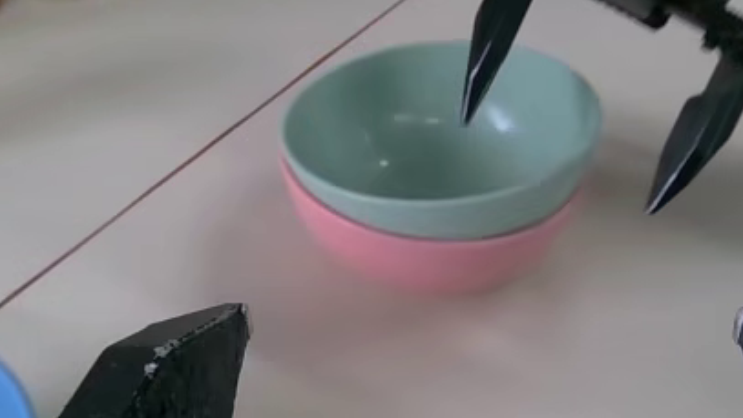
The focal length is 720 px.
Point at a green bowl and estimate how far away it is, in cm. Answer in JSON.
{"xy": [380, 146], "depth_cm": 33.8}
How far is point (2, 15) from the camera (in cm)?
44.0
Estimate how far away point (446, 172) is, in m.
0.340
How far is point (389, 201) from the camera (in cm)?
25.5
